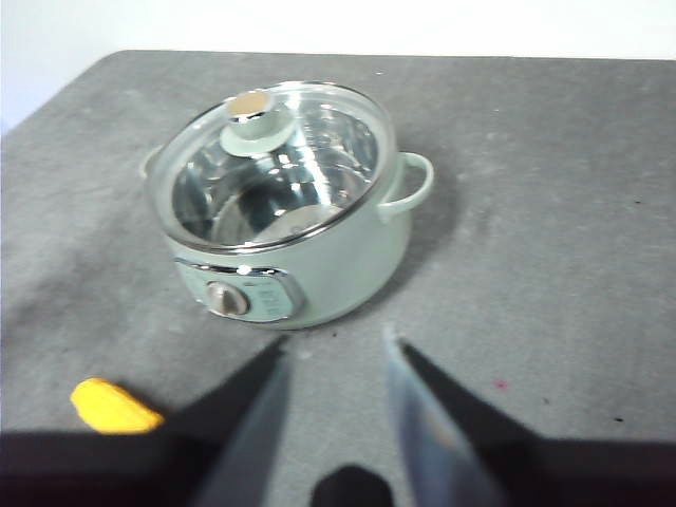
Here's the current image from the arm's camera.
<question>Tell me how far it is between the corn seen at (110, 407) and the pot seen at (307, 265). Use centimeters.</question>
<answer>They're about 22.6cm apart.</answer>
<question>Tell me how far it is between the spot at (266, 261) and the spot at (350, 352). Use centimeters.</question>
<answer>They're about 13.1cm apart.</answer>
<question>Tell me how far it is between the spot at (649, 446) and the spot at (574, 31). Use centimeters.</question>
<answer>They're about 73.7cm apart.</answer>
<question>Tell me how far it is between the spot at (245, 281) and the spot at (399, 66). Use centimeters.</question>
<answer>They're about 51.3cm apart.</answer>
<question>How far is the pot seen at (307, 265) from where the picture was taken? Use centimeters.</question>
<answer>38.9cm from the camera.</answer>
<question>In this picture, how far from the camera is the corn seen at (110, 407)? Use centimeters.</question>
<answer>The corn seen at (110, 407) sits about 43.1cm away.</answer>
